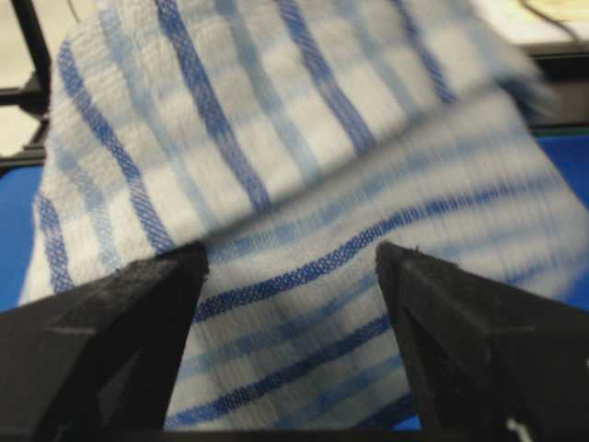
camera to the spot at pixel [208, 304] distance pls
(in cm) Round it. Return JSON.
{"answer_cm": 15}

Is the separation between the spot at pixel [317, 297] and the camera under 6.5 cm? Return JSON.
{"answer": false}

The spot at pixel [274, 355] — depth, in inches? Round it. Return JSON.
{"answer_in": 6}

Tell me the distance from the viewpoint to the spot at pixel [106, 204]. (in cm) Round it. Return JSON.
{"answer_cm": 14}

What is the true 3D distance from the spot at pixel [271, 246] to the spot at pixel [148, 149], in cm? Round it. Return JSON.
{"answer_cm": 4}

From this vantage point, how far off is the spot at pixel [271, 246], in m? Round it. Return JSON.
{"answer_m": 0.15}

